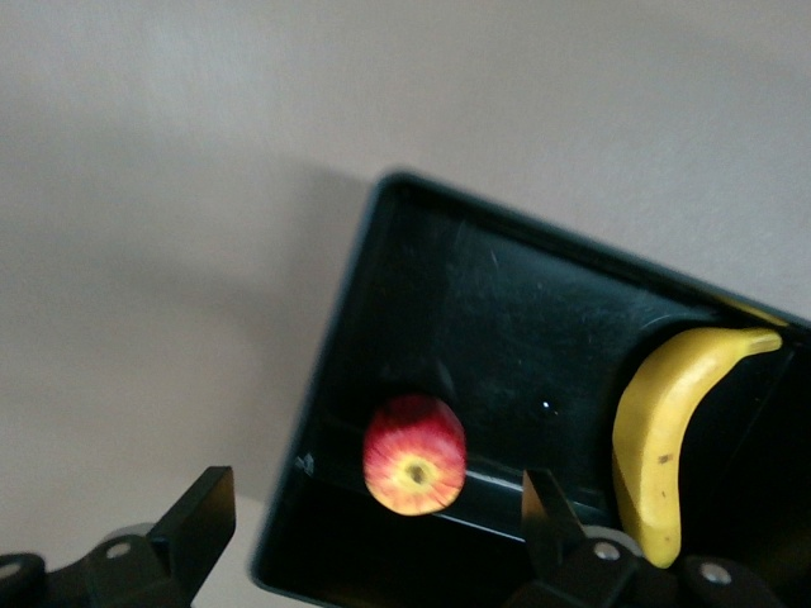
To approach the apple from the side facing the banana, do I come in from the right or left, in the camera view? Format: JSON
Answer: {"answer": "right"}
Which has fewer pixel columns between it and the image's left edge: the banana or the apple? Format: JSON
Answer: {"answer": "the apple"}
